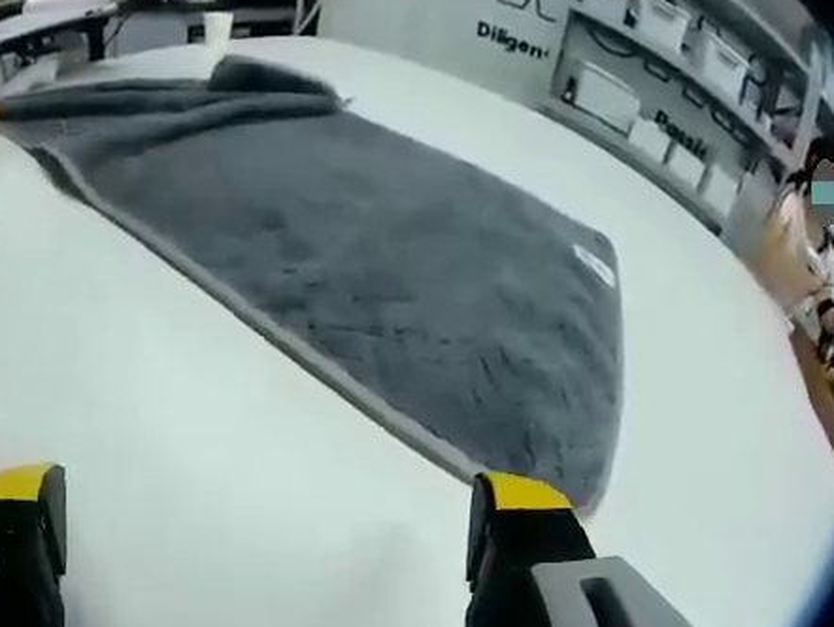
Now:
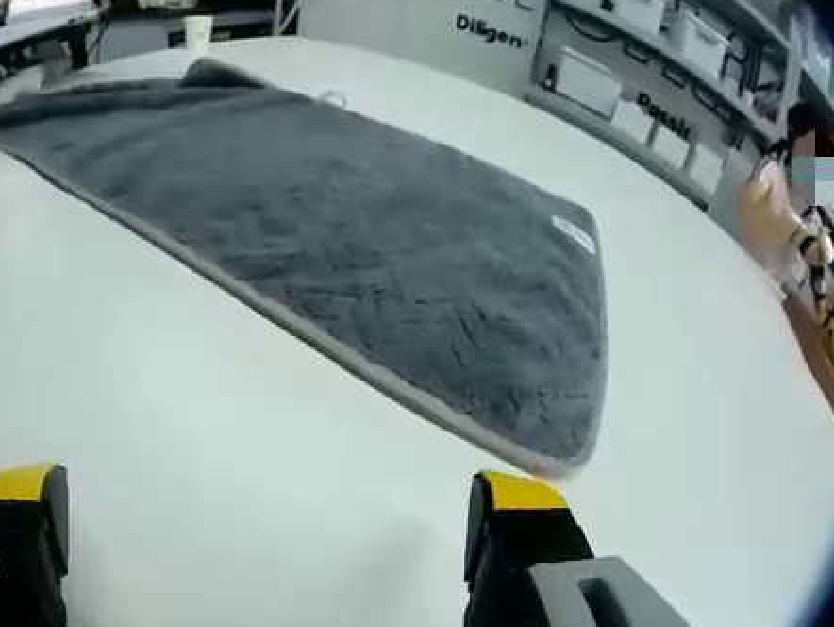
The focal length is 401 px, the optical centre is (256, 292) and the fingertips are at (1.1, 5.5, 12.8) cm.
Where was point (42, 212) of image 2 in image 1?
[53, 218]
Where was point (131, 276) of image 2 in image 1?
[143, 297]
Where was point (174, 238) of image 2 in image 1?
[190, 257]
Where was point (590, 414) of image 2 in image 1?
[602, 464]
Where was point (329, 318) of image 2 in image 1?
[352, 358]
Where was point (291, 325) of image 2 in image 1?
[311, 364]
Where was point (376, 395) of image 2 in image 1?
[394, 442]
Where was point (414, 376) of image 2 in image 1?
[433, 423]
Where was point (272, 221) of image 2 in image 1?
[293, 244]
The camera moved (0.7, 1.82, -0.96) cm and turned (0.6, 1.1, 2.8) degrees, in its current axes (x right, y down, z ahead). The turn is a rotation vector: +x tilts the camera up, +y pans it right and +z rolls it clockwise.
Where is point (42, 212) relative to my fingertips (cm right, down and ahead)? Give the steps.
Match in image 1: (53, 218)
Lens distortion: too large to triangulate
Estimated depth ~ 28.3 cm
Right of the camera ~ -17.2 cm
Down from the camera ~ -6.4 cm
From the fingertips = (right, down, depth) - fingertips = (-17.2, -6.4, 28.3) - (1.1, 5.5, 12.8) = (-18.3, -11.9, 15.5) cm
Would the fingertips close on that exact spot? no
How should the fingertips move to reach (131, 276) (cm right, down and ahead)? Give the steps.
Match in image 1: (143, 297)
Lens distortion: small
Without the rotation = (143, 297) rotated by (-0.6, -1.1, -2.8) degrees = (135, 307)
Shift in y = 307 - 276 = 31 px
Pixels from centre = 307 - 292 = 15 px
Depth = (focal length * move down - pixels from centre * move ahead) / shift = (401 * 1.82 - 15 * (-0.96)) / 31 = (729.82 - (-14.4)) / 31 = 744.22 / 31 = 24.0 cm
Right of the camera ~ -7.8 cm
Down from the camera ~ -1.0 cm
From the fingertips = (right, down, depth) - fingertips = (-7.8, -1.0, 24.0) - (1.1, 5.5, 12.8) = (-8.9, -6.5, 11.2) cm
Would the fingertips close on that exact spot? no
